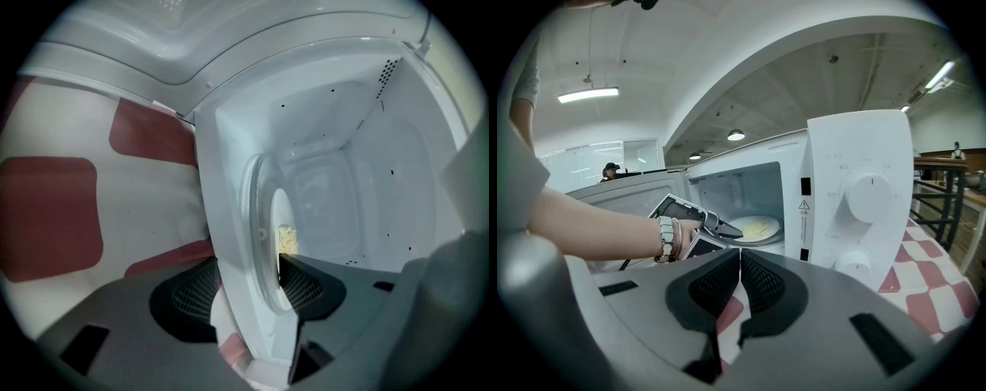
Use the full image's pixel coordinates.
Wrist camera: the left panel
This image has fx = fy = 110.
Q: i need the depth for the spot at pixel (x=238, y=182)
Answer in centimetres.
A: It's roughly 9.3 centimetres from the lens.
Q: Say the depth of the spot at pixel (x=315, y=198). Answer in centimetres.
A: About 27.5 centimetres.
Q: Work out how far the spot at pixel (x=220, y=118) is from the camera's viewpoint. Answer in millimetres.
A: Somewhere near 87 millimetres.
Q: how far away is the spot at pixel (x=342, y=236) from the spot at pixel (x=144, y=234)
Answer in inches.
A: Roughly 14.6 inches.
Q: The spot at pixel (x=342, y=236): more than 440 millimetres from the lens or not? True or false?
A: False
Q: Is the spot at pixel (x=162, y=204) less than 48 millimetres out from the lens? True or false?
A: False
